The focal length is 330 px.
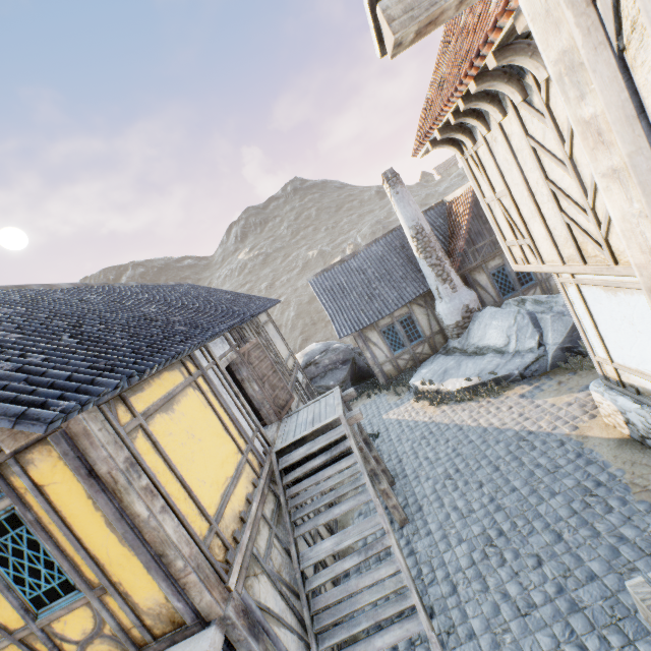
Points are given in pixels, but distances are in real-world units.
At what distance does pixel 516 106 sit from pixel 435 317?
36.2ft

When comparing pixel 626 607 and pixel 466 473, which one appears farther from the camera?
pixel 466 473

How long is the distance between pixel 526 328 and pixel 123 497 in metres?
11.4

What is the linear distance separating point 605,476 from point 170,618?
7.39 m

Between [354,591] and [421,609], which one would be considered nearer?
[421,609]

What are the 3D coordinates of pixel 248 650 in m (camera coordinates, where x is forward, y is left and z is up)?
(3.96, 0.93, -3.95)

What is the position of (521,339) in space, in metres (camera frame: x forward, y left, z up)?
(10.65, -6.41, -0.45)

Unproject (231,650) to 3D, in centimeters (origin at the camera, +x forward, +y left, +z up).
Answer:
(388, 112, -388)

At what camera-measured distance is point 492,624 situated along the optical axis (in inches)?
194

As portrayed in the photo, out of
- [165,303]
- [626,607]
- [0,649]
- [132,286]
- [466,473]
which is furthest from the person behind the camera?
[132,286]

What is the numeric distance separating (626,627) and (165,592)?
5761mm

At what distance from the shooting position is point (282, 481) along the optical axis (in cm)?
662

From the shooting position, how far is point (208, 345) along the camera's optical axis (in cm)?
712

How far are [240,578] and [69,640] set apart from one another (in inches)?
78.2

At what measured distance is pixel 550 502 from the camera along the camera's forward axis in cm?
614

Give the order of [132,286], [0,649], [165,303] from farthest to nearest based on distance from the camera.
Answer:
[132,286], [165,303], [0,649]

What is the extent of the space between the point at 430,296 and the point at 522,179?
32.7 ft

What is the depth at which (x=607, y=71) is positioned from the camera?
1647 millimetres

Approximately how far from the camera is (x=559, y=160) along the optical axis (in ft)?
12.8

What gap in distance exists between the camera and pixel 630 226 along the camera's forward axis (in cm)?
204

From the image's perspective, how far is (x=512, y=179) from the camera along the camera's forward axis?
16.5ft

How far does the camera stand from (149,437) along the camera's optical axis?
4207mm

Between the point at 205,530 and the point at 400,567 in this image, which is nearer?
the point at 205,530
